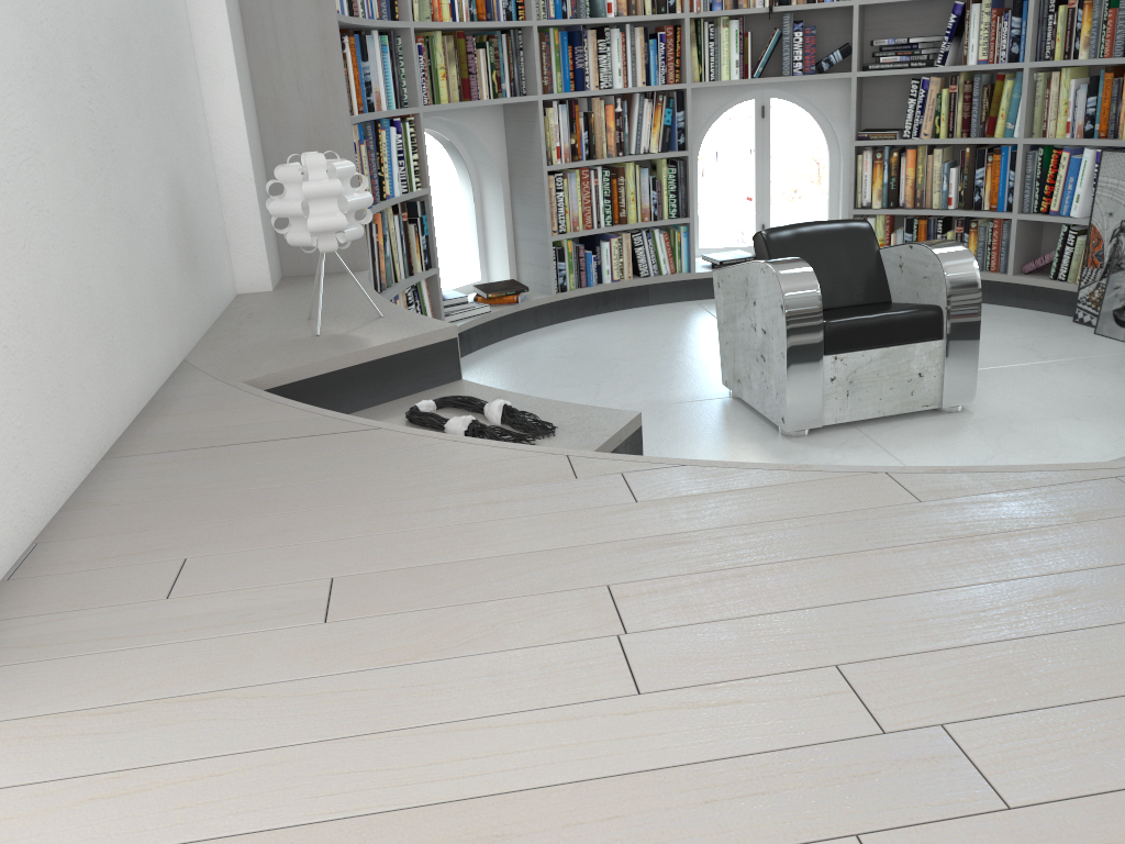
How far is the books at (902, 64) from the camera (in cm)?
553.1
